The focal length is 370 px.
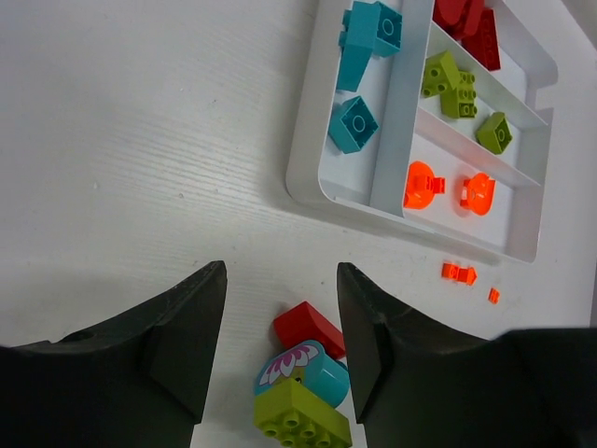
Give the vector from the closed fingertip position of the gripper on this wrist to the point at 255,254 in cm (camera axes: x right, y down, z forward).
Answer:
(-2.7, 0.2, 11.8)

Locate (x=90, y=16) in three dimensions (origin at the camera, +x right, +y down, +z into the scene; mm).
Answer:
(-118, -120, 204)

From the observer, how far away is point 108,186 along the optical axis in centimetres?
21.2

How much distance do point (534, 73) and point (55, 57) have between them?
0.54 meters

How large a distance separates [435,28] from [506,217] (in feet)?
0.87

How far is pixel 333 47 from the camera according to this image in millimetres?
258

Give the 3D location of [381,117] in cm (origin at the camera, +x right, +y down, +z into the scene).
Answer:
(7.5, -10.2, 33.2)

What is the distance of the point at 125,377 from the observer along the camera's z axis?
0.205 ft

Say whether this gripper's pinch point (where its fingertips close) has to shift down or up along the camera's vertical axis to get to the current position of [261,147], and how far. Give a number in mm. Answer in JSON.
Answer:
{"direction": "up", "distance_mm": 76}

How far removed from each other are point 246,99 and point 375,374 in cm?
22.3

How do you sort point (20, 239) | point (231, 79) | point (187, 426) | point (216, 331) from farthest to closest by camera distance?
point (231, 79), point (20, 239), point (216, 331), point (187, 426)

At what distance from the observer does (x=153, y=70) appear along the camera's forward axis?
224 mm

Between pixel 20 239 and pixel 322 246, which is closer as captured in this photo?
pixel 20 239

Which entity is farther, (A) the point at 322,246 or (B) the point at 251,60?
(A) the point at 322,246

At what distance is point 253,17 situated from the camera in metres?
0.26

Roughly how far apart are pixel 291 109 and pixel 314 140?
46 mm

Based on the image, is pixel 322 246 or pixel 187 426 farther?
pixel 322 246

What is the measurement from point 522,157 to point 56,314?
0.53 meters

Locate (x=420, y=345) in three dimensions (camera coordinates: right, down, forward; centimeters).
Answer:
(2.1, 2.0, 6.4)

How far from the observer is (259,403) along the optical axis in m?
0.23

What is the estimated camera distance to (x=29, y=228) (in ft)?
0.62

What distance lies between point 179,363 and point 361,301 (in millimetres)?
50

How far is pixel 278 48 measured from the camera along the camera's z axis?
0.27m

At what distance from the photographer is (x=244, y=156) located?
260 mm

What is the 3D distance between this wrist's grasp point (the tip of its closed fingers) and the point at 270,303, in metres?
0.13

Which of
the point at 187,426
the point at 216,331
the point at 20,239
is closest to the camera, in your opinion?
the point at 187,426

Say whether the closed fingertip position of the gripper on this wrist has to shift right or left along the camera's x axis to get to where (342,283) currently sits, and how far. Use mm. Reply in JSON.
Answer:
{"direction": "right", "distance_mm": 22}
